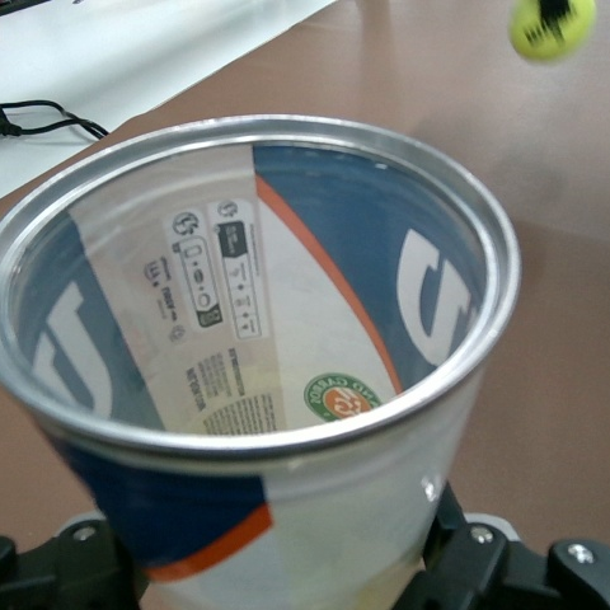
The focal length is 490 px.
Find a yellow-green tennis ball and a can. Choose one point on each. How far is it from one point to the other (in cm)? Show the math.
Yellow-green tennis ball: at (554, 38), depth ~ 37.1 cm
Can: at (243, 314), depth ~ 15.9 cm
Difference across the image ~ 28.8 cm
Depth difference = 37.1 - 15.9 = 21.2 cm
Straight-line distance = sqrt(difference across the image**2 + depth difference**2) = sqrt(28.8**2 + 21.2**2) = 35.8 cm
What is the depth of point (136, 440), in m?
0.07
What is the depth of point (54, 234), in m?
0.11
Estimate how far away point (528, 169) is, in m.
0.47
